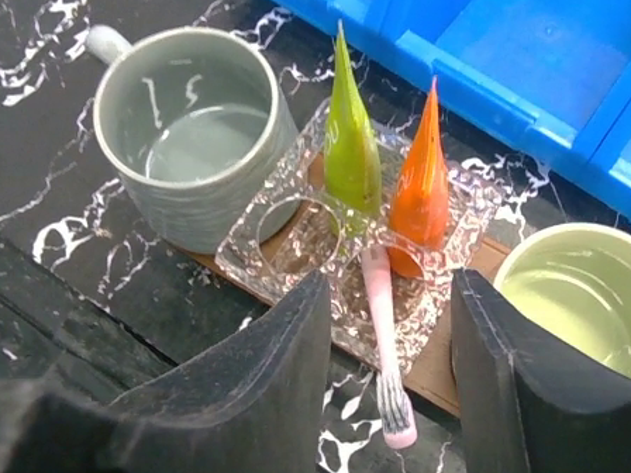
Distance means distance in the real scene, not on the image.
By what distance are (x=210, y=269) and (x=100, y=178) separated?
10.2cm

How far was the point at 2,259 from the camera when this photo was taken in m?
0.415

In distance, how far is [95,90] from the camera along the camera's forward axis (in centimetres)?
44.9

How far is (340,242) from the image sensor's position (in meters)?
0.281

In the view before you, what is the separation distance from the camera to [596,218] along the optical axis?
38.2 cm

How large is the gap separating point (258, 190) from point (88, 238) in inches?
6.06

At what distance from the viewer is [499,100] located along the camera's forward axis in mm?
358

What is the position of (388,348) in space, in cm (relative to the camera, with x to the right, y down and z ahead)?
(2.9, 4.3, 23.7)

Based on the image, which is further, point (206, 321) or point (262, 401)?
point (206, 321)

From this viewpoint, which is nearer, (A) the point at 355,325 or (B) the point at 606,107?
(A) the point at 355,325

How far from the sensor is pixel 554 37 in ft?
1.411

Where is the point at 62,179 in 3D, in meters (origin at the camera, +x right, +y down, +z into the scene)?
(-0.164, -0.038, 0.426)

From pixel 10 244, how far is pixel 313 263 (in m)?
0.235

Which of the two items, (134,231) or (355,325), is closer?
(355,325)

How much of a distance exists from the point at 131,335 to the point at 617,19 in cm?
40.9

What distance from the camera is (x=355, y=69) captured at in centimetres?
43.8

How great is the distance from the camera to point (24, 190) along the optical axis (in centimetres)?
42.6

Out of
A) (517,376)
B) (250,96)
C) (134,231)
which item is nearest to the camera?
(517,376)

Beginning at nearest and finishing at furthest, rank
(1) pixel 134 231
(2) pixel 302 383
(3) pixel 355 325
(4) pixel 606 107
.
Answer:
1. (2) pixel 302 383
2. (3) pixel 355 325
3. (4) pixel 606 107
4. (1) pixel 134 231

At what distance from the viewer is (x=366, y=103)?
426mm

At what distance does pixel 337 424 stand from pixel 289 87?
23.0 centimetres

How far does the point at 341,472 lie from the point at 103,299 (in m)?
0.177

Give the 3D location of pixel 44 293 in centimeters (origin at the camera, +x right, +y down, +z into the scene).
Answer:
(-16.5, 3.4, 40.4)
